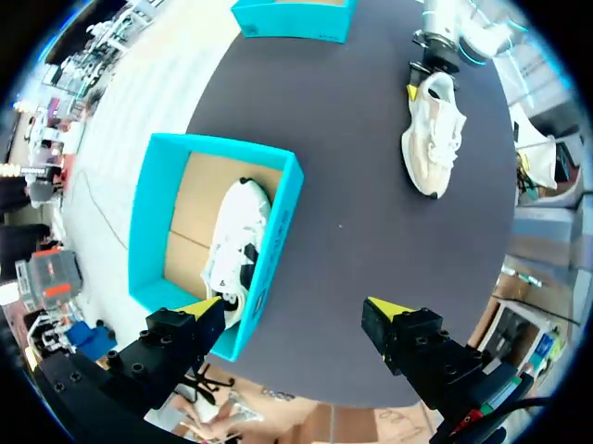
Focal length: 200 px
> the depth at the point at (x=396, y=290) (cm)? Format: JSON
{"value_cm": 37.7}
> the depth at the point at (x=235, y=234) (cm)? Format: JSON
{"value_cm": 32.5}
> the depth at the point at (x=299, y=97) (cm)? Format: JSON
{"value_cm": 37.4}
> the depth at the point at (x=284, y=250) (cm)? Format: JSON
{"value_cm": 40.1}
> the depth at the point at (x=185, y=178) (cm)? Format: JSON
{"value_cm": 41.5}
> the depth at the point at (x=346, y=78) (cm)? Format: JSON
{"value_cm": 35.5}
